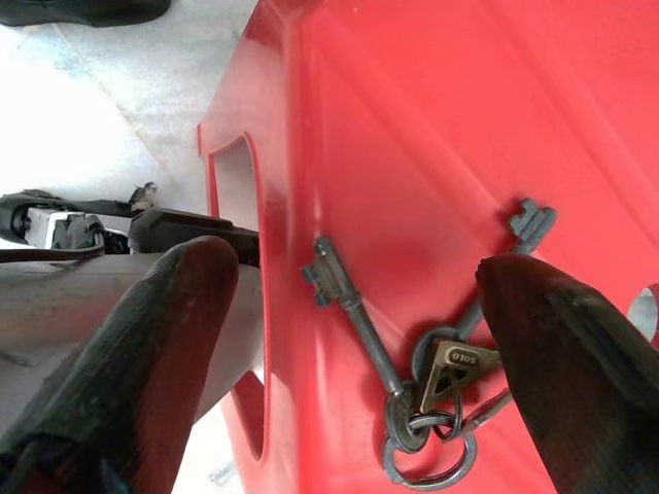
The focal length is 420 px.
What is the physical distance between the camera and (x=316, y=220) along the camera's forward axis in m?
0.13

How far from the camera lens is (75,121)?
51.5 cm

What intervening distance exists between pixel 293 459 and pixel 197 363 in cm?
7.7

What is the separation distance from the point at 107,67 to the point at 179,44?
0.306 feet

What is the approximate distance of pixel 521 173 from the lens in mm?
140

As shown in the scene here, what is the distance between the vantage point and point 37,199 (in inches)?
18.08

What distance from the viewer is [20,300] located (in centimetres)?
13.0

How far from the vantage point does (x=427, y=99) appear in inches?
5.26

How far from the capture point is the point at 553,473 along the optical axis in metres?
0.07

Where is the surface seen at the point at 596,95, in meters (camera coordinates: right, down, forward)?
(0.100, -0.053, 0.147)

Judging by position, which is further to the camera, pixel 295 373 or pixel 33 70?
pixel 33 70

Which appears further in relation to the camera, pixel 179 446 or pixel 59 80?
pixel 59 80

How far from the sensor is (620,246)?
5.89 inches

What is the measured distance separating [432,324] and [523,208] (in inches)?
1.96

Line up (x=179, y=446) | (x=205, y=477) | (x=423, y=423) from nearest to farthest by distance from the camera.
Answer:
(x=179, y=446)
(x=423, y=423)
(x=205, y=477)

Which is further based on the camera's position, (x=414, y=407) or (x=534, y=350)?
(x=414, y=407)

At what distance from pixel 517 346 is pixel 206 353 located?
0.202 feet

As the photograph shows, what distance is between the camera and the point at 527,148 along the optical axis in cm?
14.2

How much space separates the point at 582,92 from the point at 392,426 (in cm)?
13.4

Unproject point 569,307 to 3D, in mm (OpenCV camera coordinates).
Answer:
(42, 11, 68)

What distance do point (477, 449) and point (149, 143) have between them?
0.53 m

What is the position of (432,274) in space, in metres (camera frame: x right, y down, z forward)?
(0.036, 0.011, 0.134)

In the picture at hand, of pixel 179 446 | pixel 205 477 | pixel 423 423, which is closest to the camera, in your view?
pixel 179 446
